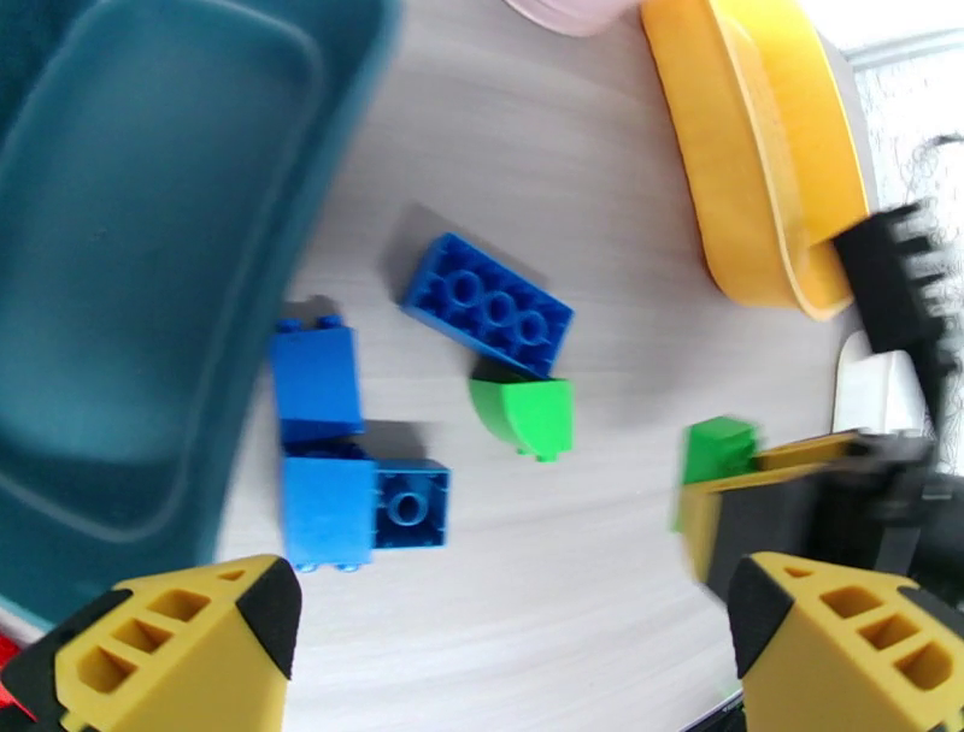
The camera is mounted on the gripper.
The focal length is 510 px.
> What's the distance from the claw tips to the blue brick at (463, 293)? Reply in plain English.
The distance from the fingertips to the blue brick at (463, 293) is 0.125 m.
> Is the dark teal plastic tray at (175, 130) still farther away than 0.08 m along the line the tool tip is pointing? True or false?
True
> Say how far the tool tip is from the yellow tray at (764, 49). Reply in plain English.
The distance from the fingertips to the yellow tray at (764, 49) is 0.422 m.
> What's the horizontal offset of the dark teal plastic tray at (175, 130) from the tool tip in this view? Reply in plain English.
The TCP must translate sideways to align with the dark teal plastic tray at (175, 130), by 0.125 m left.
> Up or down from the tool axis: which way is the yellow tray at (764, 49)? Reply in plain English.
In the gripper's frame, pointing straight at the yellow tray at (764, 49) requires the gripper to move up.
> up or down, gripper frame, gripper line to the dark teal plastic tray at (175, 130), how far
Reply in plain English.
In the tool frame, the dark teal plastic tray at (175, 130)'s up/down displacement from the approach line is 0.093 m up.
